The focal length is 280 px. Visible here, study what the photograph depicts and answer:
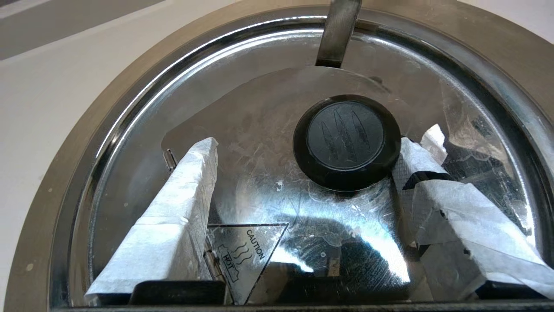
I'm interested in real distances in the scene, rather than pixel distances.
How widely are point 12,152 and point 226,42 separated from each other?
166 millimetres

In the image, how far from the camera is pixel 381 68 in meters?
0.157

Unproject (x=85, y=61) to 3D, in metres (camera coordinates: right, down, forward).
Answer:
(-0.151, -0.073, 0.214)

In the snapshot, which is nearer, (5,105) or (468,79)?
(468,79)

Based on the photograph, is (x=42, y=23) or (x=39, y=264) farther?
(x=42, y=23)

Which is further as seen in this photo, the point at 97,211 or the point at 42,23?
the point at 42,23

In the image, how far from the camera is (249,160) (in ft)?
0.357

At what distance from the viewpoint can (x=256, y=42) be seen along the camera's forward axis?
178mm

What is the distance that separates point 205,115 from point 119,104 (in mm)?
83

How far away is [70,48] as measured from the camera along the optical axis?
0.739ft

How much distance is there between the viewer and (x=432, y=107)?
14.0 centimetres

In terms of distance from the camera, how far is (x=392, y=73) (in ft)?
0.508

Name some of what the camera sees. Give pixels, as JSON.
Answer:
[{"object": "black knob", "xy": [346, 141]}]

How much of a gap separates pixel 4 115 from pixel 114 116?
115 mm

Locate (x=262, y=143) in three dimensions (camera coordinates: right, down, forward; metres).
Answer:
(-0.007, -0.005, 0.111)

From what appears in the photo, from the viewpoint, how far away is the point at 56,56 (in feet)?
0.736

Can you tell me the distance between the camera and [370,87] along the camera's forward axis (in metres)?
0.144

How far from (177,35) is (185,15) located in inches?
1.41
